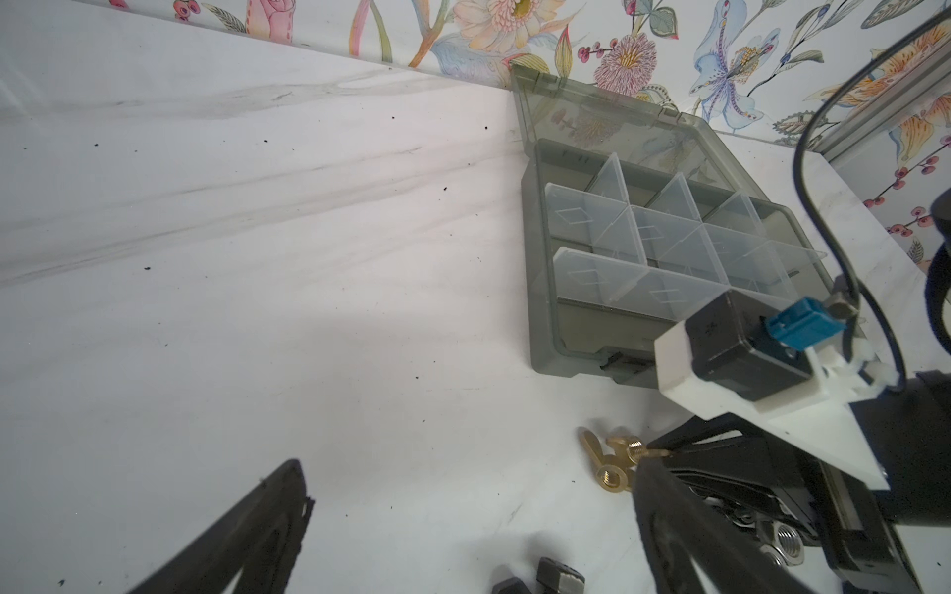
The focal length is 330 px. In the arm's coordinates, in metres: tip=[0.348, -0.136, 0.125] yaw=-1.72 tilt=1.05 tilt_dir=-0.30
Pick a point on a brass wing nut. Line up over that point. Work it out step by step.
Brass wing nut: at (615, 465)
Where the gripper would land: (419, 495)
Error right in the image: about 0.121 m
Error up in the image: about 0.016 m
Image right, in the arm's axes = (cos(yaw), sin(yaw)) = (cos(-1.72), sin(-1.72)) = (-0.149, -0.989)
Image up, in the arm's axes = (-sin(yaw), cos(yaw)) = (0.989, -0.149)
Move = error right * image right + error up * image up = 0.121 * (-0.149, -0.989) + 0.016 * (0.989, -0.149) = (-0.002, -0.122) m
New position = tip + move = (0.348, -0.136) + (-0.002, -0.122) = (0.346, -0.258) m
Length of the move = sqrt((-0.002)^2 + (-0.122)^2) = 0.122 m
Lined up before the move (within 0.02 m)? 0.122 >= 0.02, so no
